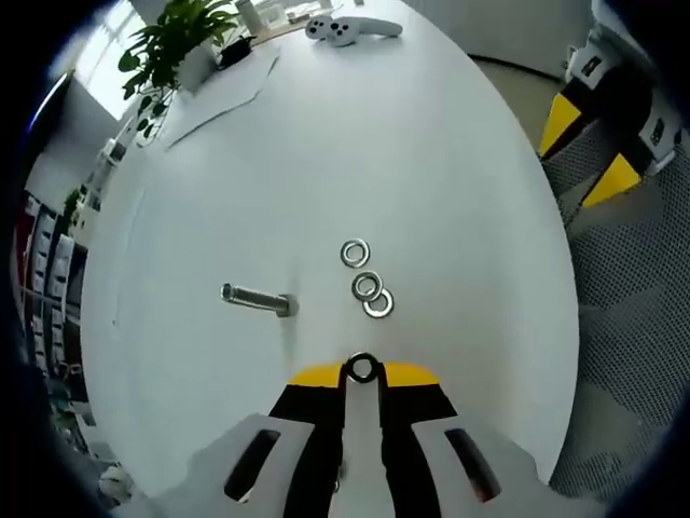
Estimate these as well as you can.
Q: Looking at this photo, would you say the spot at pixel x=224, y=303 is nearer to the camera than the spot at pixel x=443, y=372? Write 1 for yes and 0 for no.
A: 0
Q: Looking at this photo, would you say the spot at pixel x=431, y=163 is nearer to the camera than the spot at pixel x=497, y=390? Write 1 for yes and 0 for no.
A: 0
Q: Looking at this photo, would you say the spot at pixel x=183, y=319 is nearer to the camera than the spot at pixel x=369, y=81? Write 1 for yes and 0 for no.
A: 1
